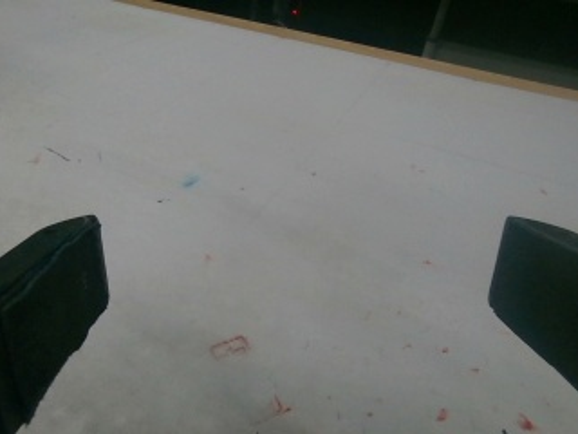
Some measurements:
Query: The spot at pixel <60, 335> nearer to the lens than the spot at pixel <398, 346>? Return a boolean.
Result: True
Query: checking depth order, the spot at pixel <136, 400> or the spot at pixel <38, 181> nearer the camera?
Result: The nearer one is the spot at pixel <136, 400>.
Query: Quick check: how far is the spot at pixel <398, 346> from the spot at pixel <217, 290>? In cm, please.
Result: Roughly 7.5cm.
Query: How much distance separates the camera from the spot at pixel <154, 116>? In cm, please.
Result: I'd say 27.2cm.
